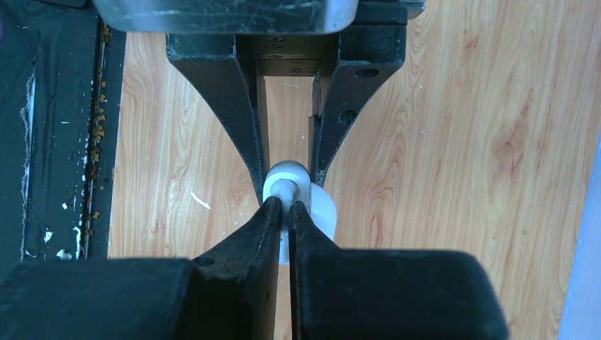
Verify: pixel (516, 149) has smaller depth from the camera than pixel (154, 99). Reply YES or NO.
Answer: NO
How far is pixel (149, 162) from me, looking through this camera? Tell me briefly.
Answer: About 39.3 cm from the camera.
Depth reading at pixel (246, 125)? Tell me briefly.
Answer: Looks like 13.2 cm.
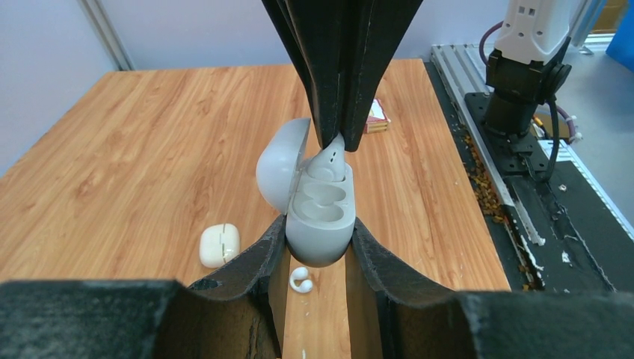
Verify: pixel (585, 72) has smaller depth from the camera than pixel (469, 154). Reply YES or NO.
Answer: NO
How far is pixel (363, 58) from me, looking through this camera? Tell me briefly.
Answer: About 10.5 cm from the camera.
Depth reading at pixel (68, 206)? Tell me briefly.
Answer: Looks like 45.0 cm.
